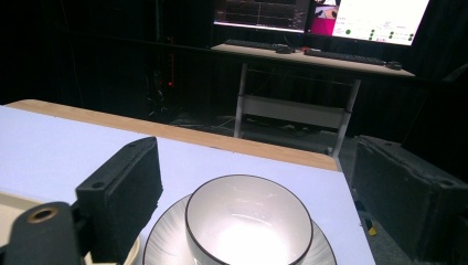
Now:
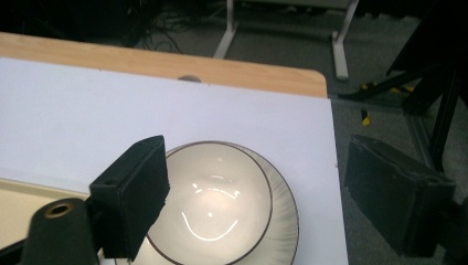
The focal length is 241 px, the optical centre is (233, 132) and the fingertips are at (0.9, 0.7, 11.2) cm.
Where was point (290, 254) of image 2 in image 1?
out of view
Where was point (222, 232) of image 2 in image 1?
out of view
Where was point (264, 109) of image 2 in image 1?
[284, 174]
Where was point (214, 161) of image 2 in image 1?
[248, 195]
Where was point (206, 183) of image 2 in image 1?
[238, 217]
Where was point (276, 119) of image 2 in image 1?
[297, 182]
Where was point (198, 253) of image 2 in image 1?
out of view
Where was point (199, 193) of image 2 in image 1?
[229, 227]
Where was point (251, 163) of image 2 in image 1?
[287, 195]
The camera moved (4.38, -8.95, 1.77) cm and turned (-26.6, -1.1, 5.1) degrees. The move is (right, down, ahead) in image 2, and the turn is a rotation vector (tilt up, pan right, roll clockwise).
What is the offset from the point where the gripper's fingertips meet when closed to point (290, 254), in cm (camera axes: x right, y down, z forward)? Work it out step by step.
Same point in image 1: out of view, so can't triangulate
Estimated depth ≈ 22.0 cm
Right of the camera ≈ 5.3 cm
Down from the camera ≈ 11.3 cm
From the fingertips = (right, down, depth) - fingertips = (5.3, 11.3, 22.0) - (0.9, 0.7, 11.2) = (4.4, 10.6, 10.8) cm
Between the fingers? no
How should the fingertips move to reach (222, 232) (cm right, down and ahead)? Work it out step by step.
Same point in image 1: out of view, so can't triangulate
Estimated depth ≈ 25.2 cm
Right of the camera = (x - centre x) × depth / focal length = (222 - 233) × 25.2 / 241 = -1.2 cm
Down from the camera = (y - centre y) × depth / focal length = (232 - 132) × 25.2 / 241 = 10.5 cm
From the fingertips = (right, down, depth) - fingertips = (-1.2, 10.5, 25.2) - (0.9, 0.7, 11.2) = (-2.1, 9.8, 14.0) cm
Between the fingers? no
